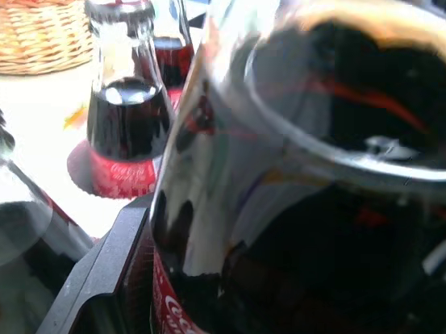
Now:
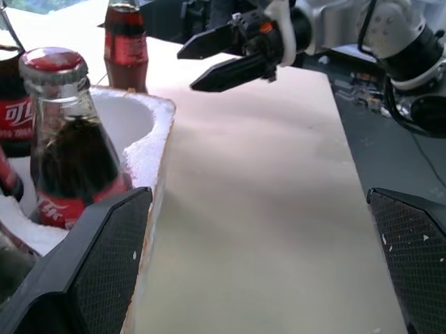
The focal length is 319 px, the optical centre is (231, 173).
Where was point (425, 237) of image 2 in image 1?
on the gripper
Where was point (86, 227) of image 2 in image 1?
on the gripper
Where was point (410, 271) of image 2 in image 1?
on the gripper
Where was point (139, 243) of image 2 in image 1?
on the gripper
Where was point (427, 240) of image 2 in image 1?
on the gripper
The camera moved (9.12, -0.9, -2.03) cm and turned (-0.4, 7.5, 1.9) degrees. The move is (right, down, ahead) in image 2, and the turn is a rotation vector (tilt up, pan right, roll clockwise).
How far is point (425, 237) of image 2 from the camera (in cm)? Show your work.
Same point in image 1: it moves with the camera, so can't triangulate
Estimated depth ≈ 7.3 cm
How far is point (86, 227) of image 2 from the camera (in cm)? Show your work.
Same point in image 1: it moves with the camera, so can't triangulate
Estimated depth ≈ 7.0 cm
